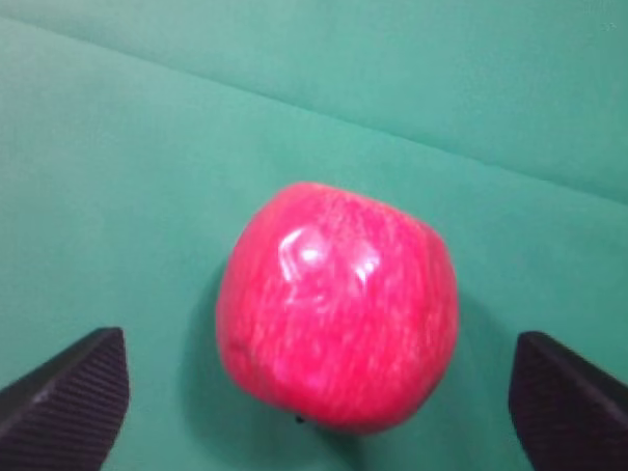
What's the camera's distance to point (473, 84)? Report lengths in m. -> 0.220
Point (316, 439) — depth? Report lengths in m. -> 0.206
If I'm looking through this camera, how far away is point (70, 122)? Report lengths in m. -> 0.205
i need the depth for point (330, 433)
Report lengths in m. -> 0.207
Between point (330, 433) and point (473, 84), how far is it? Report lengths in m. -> 0.157
